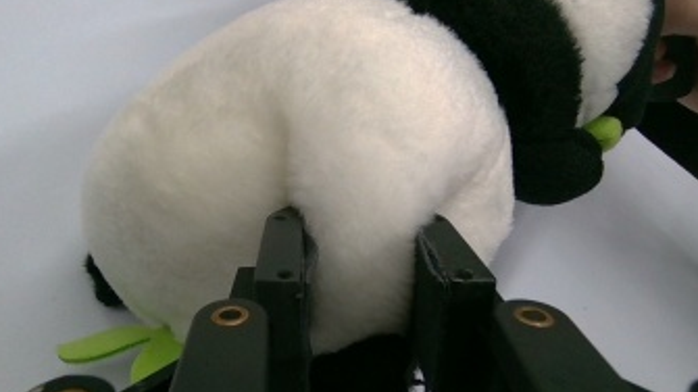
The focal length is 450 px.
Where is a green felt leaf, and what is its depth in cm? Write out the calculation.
Pixel: (159, 353)
Endpoints: (131, 366), (174, 339)
Size in pixels = sqrt((174 - 131)^2 + (366 - 339)^2) = 51 px
True size ≈ 1.4 cm
Depth = focal length * true size / size in pixels = 450 * 1.4 / 51 = 12.4 cm
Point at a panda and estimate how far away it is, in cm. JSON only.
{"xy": [384, 105], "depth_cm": 9.1}
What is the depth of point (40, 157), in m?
0.183
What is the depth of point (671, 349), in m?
0.289
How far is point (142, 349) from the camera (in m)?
0.144
